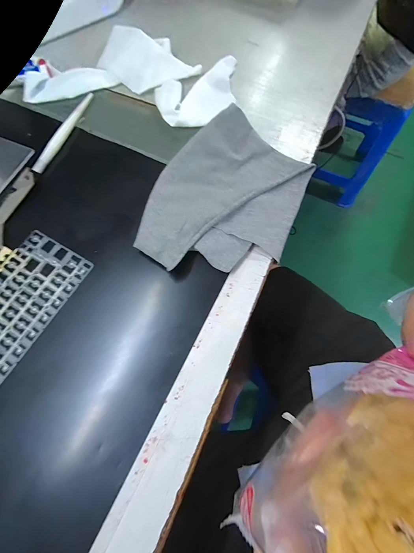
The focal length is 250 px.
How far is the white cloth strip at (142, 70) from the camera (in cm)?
31.0
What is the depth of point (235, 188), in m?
0.230
